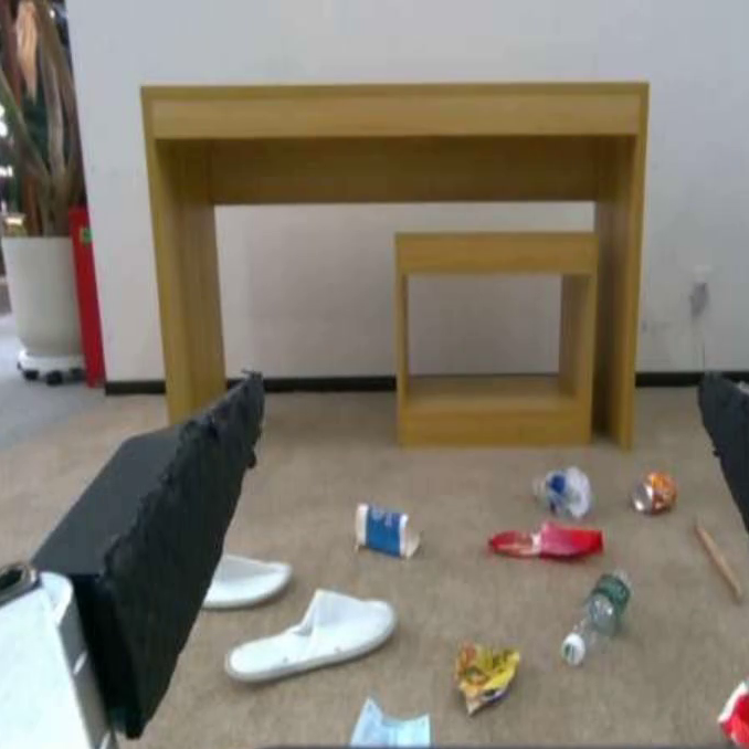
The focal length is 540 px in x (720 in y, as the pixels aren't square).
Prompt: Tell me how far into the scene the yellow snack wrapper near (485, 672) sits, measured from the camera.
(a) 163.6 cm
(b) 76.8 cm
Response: (b)

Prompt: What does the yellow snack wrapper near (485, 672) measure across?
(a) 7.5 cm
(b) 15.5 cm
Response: (a)

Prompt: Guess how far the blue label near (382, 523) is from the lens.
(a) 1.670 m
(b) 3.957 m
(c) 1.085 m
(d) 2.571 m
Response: (c)

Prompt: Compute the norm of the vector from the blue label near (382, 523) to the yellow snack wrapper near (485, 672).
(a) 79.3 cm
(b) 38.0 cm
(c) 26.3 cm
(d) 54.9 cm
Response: (b)

